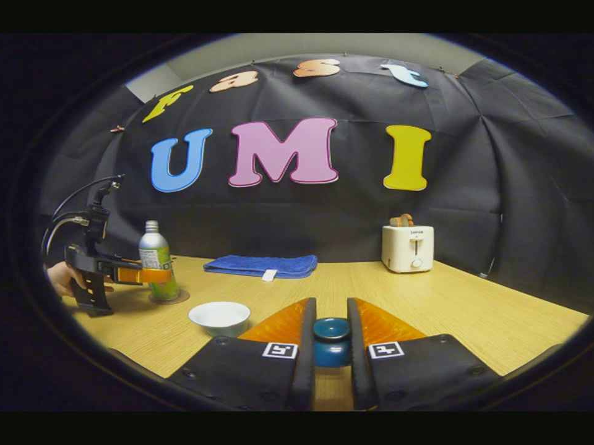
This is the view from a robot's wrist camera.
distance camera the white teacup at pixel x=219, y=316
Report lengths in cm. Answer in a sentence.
The white teacup at pixel x=219, y=316 is at a depth of 21.1 centimetres.
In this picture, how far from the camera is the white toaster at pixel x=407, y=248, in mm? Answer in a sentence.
Seen from the camera, the white toaster at pixel x=407, y=248 lies at a depth of 429 millimetres.
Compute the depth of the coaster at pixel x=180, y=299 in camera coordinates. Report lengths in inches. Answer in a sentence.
The coaster at pixel x=180, y=299 has a depth from the camera of 11.1 inches.
